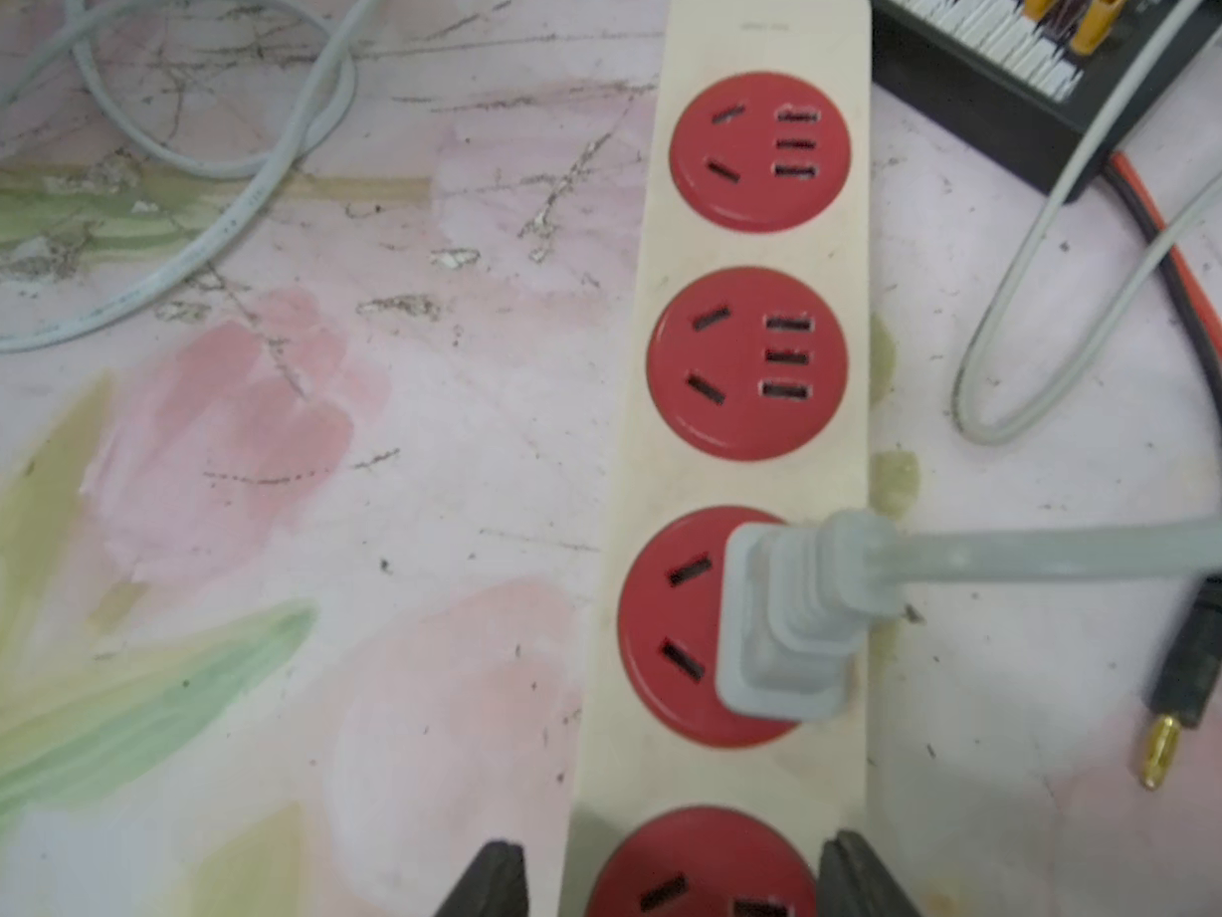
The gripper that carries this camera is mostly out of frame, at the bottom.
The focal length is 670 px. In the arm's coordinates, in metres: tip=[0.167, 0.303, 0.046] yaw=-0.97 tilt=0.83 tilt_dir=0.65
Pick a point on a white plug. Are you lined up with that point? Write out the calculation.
White plug: pixel (783, 629)
Going straight down, the gripper lands at: (669, 867)
Gap right in the picture ~ 0.016 m
Gap up in the picture ~ 0.028 m
Picture right, in the arm's axes = (cos(yaw), sin(yaw)) = (cos(-0.97), sin(-0.97)) = (0.565, -0.825)
Picture up, in the arm's axes = (-sin(yaw), cos(yaw)) = (0.825, 0.565)
Move = gap right * picture right + gap up * picture up = 0.016 * (0.565, -0.825) + 0.028 * (0.825, 0.565) = (0.032, 0.003) m
New position = tip + move = (0.167, 0.303) + (0.032, 0.003) = (0.199, 0.306) m
Length of the move = sqrt(0.032**2 + 0.003**2) = 0.032 m
Lined up (within 0.02 m)? 0.032 >= 0.02, so no
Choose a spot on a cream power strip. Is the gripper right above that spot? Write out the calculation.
Cream power strip: pixel (752, 248)
Going straight down, the gripper lands at: (669, 867)
Gap right in the picture ~ 0.016 m
Gap up in the picture ~ 0.102 m
Picture right, in the arm's axes = (cos(yaw), sin(yaw)) = (cos(-0.97), sin(-0.97)) = (0.565, -0.825)
Picture up, in the arm's axes = (-sin(yaw), cos(yaw)) = (0.825, 0.565)
Move = gap right * picture right + gap up * picture up = 0.016 * (0.565, -0.825) + 0.102 * (0.825, 0.565) = (0.093, 0.044) m
New position = tip + move = (0.167, 0.303) + (0.093, 0.044) = (0.260, 0.347) m
Length of the move = sqrt(0.093**2 + 0.044**2) = 0.103 m
Lined up (within 0.02 m)? 0.103 >= 0.02, so no
